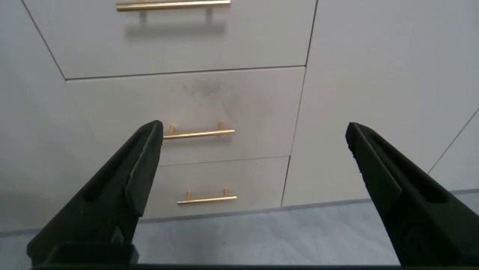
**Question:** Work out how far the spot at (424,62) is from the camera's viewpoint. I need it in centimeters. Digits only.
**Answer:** 44.8

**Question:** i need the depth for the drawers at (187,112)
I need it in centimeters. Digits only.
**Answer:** 46.2

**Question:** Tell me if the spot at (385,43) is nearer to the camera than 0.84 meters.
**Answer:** Yep

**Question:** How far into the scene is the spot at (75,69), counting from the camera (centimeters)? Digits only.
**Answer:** 37.5

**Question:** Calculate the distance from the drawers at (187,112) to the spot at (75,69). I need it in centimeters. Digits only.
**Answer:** 18.7

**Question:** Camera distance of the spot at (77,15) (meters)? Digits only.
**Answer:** 0.324

